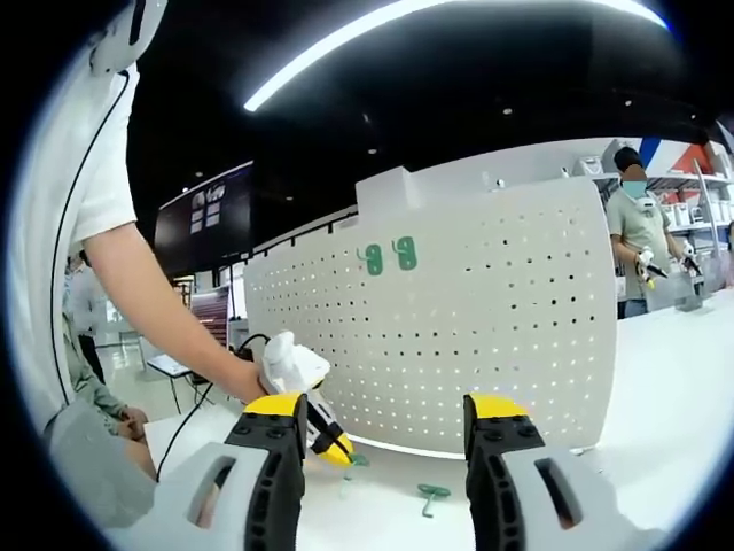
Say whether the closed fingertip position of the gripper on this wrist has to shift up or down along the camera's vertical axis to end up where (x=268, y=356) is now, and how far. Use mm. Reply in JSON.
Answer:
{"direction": "down", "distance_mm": 30}

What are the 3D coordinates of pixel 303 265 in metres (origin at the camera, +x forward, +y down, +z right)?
(0.426, -0.029, -0.140)

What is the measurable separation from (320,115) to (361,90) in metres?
0.525

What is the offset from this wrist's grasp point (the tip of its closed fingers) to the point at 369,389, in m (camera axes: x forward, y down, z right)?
(0.233, 0.117, -0.028)

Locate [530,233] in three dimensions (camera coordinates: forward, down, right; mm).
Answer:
(243, -57, 177)

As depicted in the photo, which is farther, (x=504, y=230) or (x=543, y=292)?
(x=504, y=230)

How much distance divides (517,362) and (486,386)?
51 millimetres

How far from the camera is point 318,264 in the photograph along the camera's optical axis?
15.97 inches

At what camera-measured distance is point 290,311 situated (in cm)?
44.8

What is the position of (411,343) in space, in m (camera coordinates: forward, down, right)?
(0.324, 0.085, 0.042)

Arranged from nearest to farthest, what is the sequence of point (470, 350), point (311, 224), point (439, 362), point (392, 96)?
1. point (470, 350)
2. point (439, 362)
3. point (392, 96)
4. point (311, 224)

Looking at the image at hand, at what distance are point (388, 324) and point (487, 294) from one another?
0.473 feet

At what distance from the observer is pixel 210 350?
0.240 meters

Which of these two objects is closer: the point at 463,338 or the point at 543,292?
the point at 543,292

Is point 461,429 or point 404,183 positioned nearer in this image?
point 461,429

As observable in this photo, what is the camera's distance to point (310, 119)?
2.089m

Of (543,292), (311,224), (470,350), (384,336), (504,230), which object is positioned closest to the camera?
(543,292)

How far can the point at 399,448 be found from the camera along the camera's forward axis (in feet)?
1.092

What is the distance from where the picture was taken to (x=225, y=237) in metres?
0.674

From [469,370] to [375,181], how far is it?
309.9cm

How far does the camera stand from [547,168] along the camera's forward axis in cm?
204.1

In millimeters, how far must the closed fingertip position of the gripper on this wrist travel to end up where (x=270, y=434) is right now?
81

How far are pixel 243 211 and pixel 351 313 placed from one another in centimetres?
57.0

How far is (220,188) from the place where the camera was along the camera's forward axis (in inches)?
27.11

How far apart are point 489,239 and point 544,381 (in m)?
0.193

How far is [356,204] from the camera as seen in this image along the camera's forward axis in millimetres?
3563

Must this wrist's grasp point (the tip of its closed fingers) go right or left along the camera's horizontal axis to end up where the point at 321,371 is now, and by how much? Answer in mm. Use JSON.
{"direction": "left", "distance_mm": 82}
